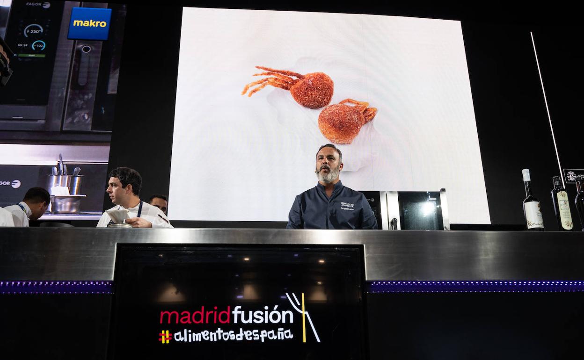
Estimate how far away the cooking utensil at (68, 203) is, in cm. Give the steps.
Opposite edges: (51, 197), (85, 197)
Physical size ≈ 25.9 cm
Size in the image = 85 - 51 = 34 px
Focal length ≈ 420 px
Depth = focal length × physical size / size in the image = 420 × 25.9 / 34 = 319.9 cm
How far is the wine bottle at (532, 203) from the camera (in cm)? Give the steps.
Opposite edges: (524, 169), (536, 230)
Physical size ≈ 25.2 cm
Size in the image = √((536 - 524)² + (230 - 169)²) = 62 px
Depth = focal length × physical size / size in the image = 420 × 25.2 / 62 = 170.7 cm
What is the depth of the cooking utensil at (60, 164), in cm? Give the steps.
Opposite edges: (59, 153), (62, 174)
Physical size ≈ 16.4 cm
Size in the image = √((62 - 59)² + (174 - 153)²) = 21 px
Depth = focal length × physical size / size in the image = 420 × 16.4 / 21 = 328.0 cm
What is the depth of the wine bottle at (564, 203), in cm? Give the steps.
Opposite edges: (556, 176), (566, 230)
Physical size ≈ 22.3 cm
Size in the image = √((566 - 556)² + (230 - 176)²) = 55 px
Depth = focal length × physical size / size in the image = 420 × 22.3 / 55 = 170.3 cm
